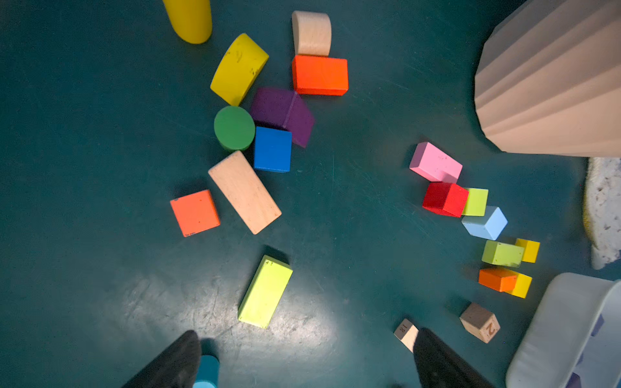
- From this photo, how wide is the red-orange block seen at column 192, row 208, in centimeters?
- 3.0 centimeters
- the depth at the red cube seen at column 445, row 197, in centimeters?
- 23.7 centimeters
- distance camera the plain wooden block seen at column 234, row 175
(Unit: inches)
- 6.7 inches
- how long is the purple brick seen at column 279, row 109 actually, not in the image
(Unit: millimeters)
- 57 millimeters
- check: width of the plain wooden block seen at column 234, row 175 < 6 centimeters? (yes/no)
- Yes
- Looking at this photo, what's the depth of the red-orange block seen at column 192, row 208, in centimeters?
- 17.7 centimeters
